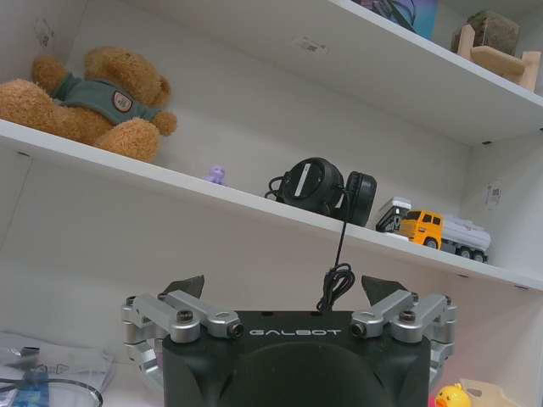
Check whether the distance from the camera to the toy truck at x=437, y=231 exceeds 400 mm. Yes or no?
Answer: Yes
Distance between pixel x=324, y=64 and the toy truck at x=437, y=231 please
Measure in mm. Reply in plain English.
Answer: The real-world distance between pixel x=324, y=64 and the toy truck at x=437, y=231 is approximately 412 mm.
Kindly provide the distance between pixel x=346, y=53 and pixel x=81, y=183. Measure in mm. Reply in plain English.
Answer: The distance separating pixel x=346, y=53 and pixel x=81, y=183 is roughly 549 mm.
